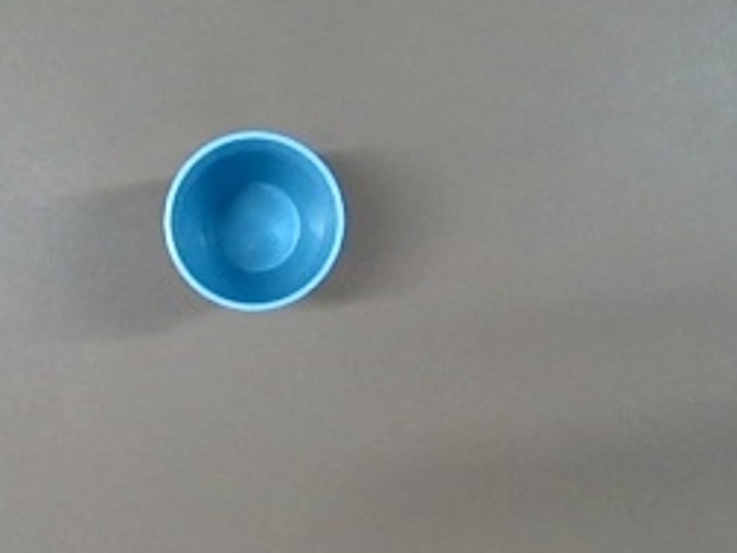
To grasp the blue cup, the gripper must open about 3.4 inches.
The camera's distance to the blue cup comes out to 23.2 inches.
